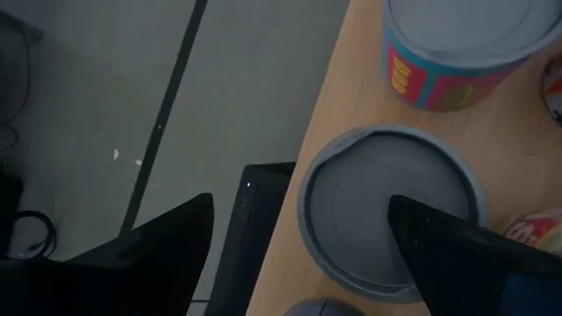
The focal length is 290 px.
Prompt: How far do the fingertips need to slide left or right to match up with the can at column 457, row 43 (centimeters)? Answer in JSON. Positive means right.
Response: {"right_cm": 5}

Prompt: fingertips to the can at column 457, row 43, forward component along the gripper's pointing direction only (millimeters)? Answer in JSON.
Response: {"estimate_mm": 8}

